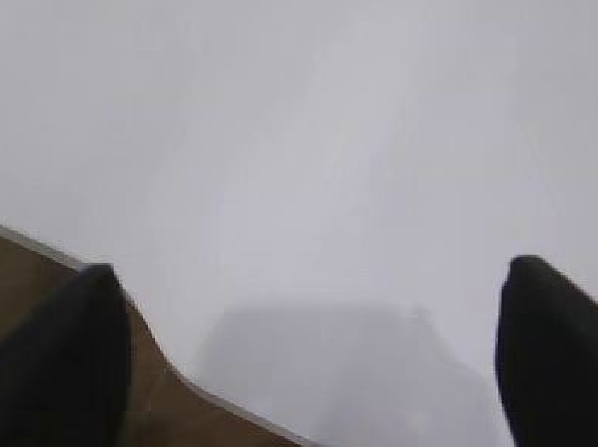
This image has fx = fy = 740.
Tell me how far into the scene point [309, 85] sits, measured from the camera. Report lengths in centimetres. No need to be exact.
33 centimetres.
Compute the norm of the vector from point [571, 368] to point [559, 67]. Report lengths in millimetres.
268 millimetres.
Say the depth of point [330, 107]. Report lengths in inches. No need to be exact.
13 inches.
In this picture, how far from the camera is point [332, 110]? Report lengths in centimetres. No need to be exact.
32 centimetres.
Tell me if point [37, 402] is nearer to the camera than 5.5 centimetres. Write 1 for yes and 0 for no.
0
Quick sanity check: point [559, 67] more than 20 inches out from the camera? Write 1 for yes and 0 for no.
0
